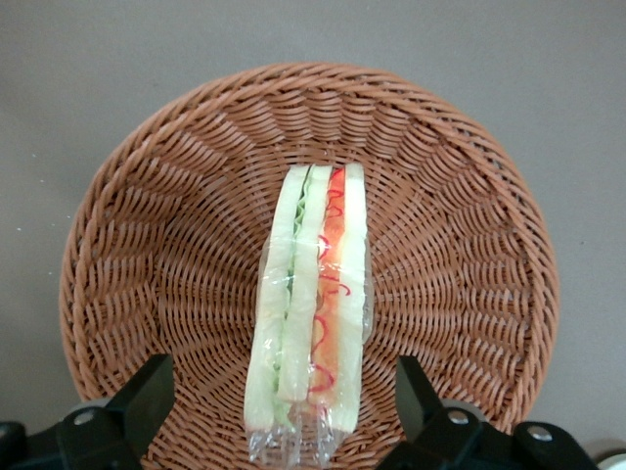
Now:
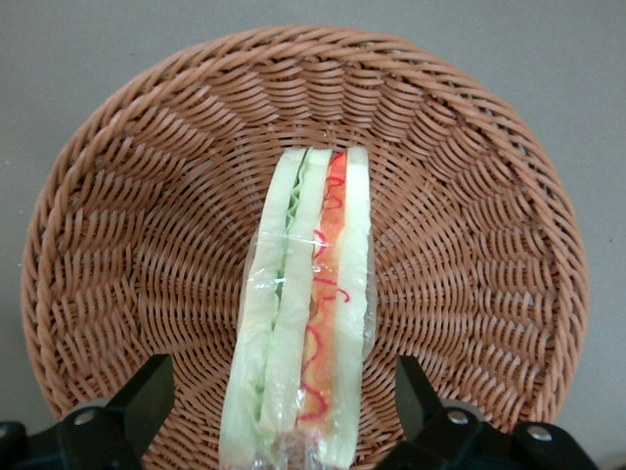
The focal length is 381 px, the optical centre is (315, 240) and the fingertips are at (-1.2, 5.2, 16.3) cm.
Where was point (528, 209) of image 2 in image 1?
[503, 215]
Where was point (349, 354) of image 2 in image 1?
[351, 337]
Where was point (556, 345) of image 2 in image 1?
[532, 334]
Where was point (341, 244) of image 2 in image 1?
[342, 246]
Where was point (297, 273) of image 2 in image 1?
[305, 271]
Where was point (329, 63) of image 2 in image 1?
[328, 93]
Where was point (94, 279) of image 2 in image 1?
[121, 283]
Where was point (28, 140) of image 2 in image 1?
[62, 161]
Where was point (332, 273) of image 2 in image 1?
[334, 271]
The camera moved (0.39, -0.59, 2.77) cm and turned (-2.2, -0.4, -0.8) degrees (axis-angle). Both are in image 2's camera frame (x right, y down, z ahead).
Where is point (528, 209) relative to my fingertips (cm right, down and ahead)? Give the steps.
In image 1: (503, 215)
Lens distortion: small
Without the rotation = (503, 215) rotated by (2.2, 0.4, 0.8) degrees = (507, 203)
Shift in x = 507 - 528 = -21 px
Pixels from centre = 507 - 315 = 192 px
Depth = (focal length × move right - pixels from centre × move ahead) / shift = (381 × 0.39 - 192 × 2.77) / (-21) = (148.59 - 531.84) / (-21) = -383.25 / (-21) = 18.2 cm
Right of the camera = (x - centre x) × depth / focal length = (528 - 315) × 18.2 / 381 = 10.2 cm
Down from the camera = (y - centre y) × depth / focal length = (209 - 240) × 18.2 / 381 = -1.5 cm
From the fingertips = (right, down, depth) - fingertips = (10.2, -1.5, 18.2) - (-1.2, 5.2, 16.3) = (11.4, -6.7, 1.9) cm
Between the fingers? no
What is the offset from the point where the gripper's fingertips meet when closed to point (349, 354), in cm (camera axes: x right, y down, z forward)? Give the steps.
In image 1: (351, 337)
Lens distortion: small
Without the rotation = (351, 337) rotated by (2.2, 0.4, 0.8) degrees = (352, 322)
Shift in y = 322 - 354 = -32 px
Pixels from centre = 322 - 240 = 82 px
Depth = (focal length × move down - pixels from centre × move ahead) / shift = (381 × (-0.59) - 82 × 2.77) / (-32) = (-224.79 - 227.14) / (-32) = -451.93 / (-32) = 14.1 cm
Right of the camera = (x - centre x) × depth / focal length = (349 - 315) × 14.1 / 381 = 1.3 cm
Down from the camera = (y - centre y) × depth / focal length = (354 - 240) × 14.1 / 381 = 4.2 cm
From the fingertips = (right, down, depth) - fingertips = (1.3, 4.2, 14.1) - (-1.2, 5.2, 16.3) = (2.5, -1.0, -2.2) cm
Between the fingers? maybe
